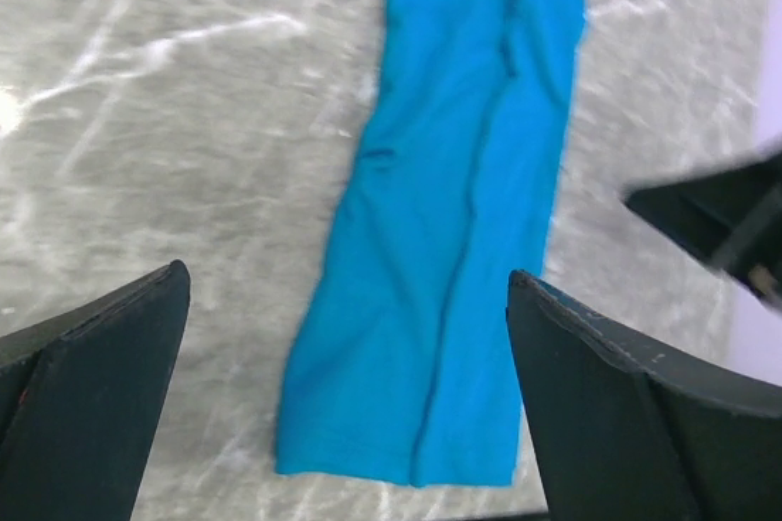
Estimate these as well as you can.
Q1. What's the left-right separation from the fingertips to the cloth at x=400, y=388 (cm)?
A1. 2.7 centimetres right

